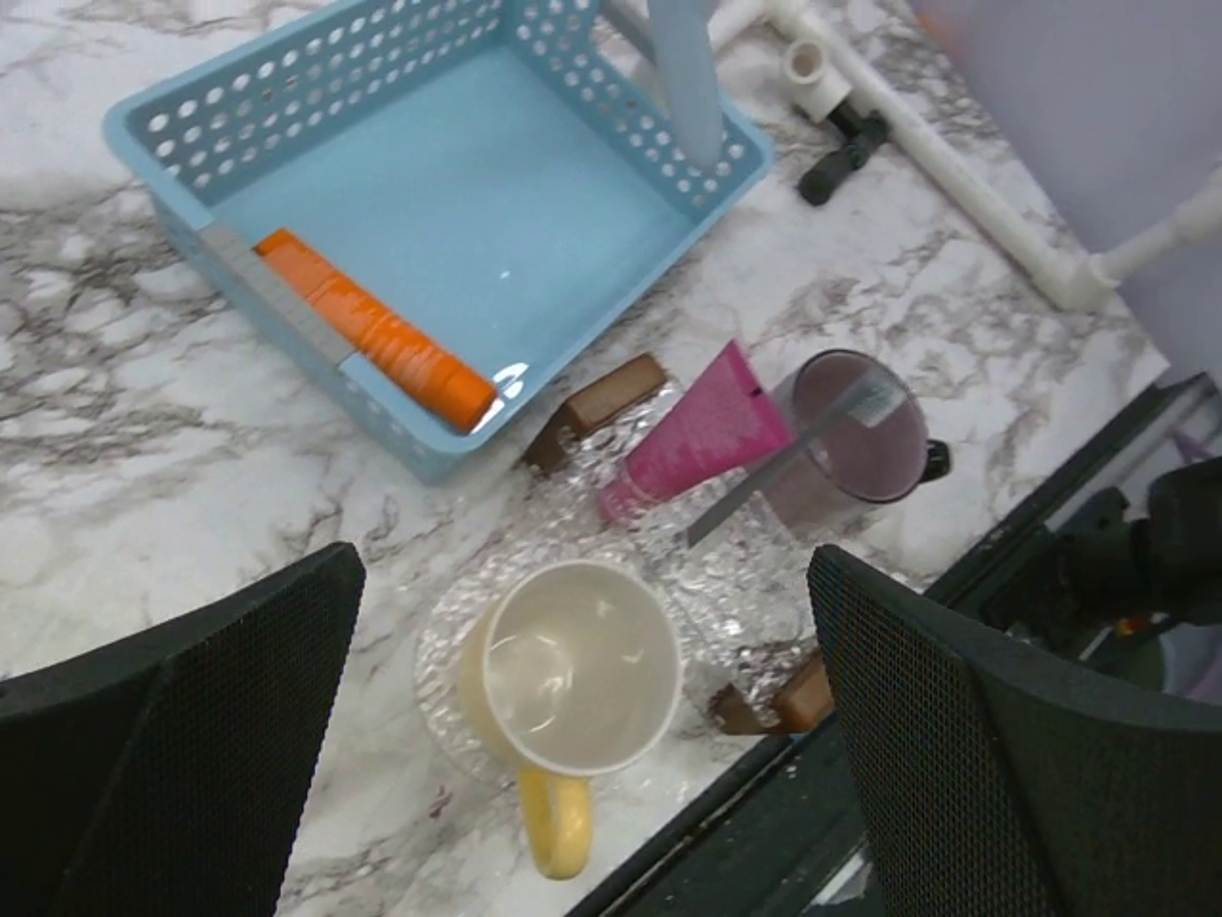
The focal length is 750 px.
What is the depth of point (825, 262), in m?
0.566
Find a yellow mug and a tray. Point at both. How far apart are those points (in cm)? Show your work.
Yellow mug: pixel (569, 669), depth ≈ 38.5 cm
Tray: pixel (455, 148), depth ≈ 47.0 cm
Offset across the image ≈ 31.5 cm
Depth offset = 47.0 - 38.5 = 8.5 cm
Total distance = sqrt(offset across the image^2 + depth offset^2) = sqrt(31.5^2 + 8.5^2) = 32.6 cm
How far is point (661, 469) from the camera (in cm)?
34.4
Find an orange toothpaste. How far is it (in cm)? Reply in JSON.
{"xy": [430, 373], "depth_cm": 38.3}
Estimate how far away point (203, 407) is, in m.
0.364
